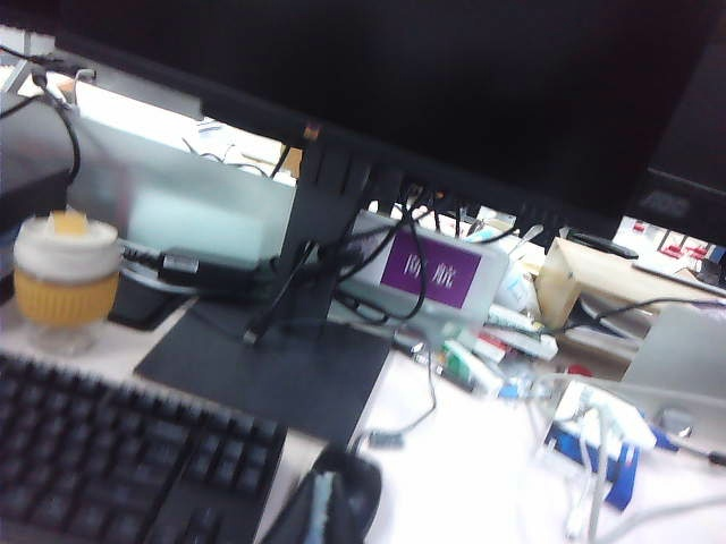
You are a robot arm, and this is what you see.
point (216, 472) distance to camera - 15.3 inches.
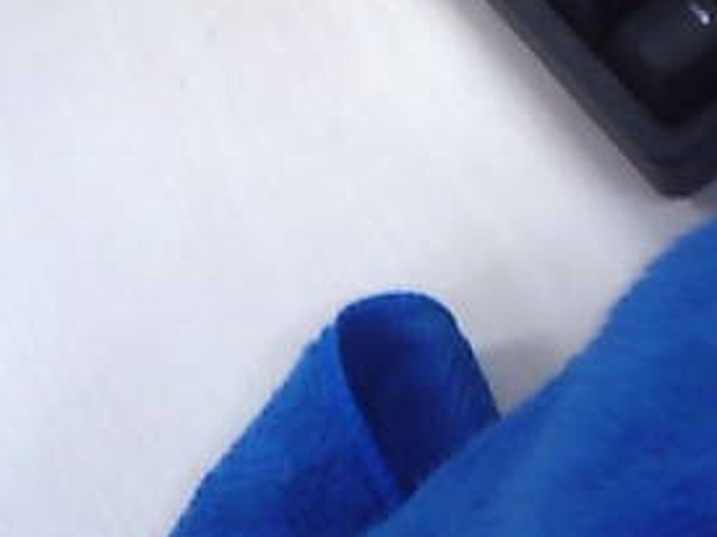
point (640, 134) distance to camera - 7.8 inches.
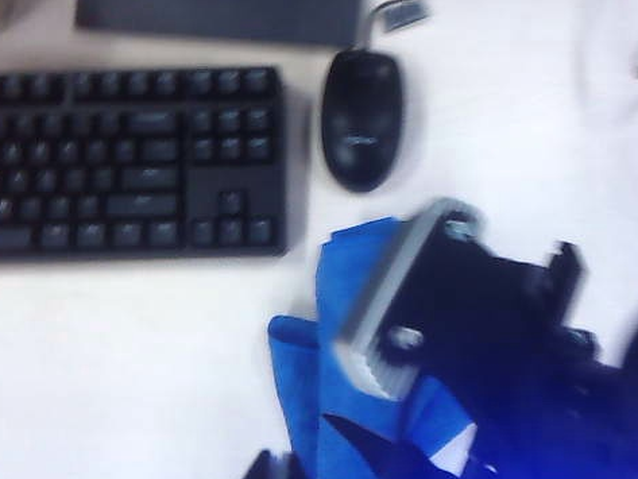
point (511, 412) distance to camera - 8.8 inches.
